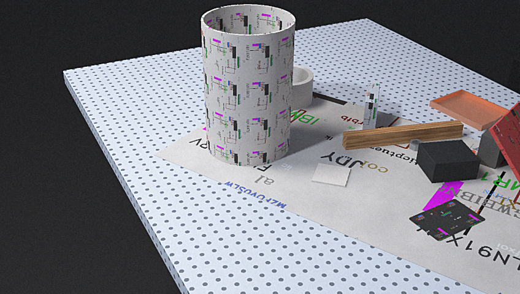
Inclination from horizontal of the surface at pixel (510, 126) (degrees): 48°
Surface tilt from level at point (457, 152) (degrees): 0°
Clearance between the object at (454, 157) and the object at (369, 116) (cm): 10 cm
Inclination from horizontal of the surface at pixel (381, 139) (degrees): 90°
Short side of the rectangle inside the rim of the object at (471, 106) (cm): 8 cm
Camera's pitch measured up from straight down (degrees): 59°
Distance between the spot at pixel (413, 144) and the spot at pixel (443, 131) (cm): 6 cm
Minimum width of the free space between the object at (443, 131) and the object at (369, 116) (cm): 2 cm
